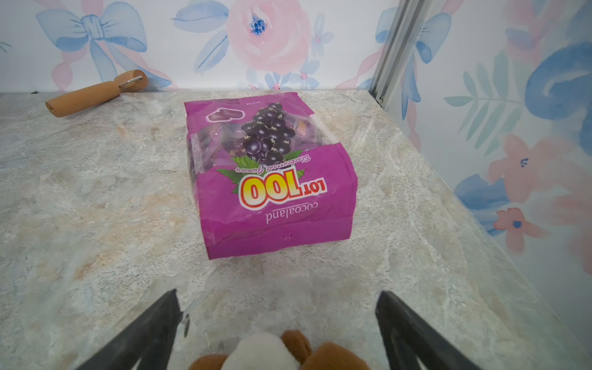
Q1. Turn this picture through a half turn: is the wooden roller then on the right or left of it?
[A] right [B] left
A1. A

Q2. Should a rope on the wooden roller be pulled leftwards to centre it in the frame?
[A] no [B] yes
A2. A

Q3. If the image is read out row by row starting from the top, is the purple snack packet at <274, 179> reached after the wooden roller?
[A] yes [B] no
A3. A

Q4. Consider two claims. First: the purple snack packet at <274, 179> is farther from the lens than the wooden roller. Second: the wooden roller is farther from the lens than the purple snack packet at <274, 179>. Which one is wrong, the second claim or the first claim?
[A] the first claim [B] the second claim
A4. A

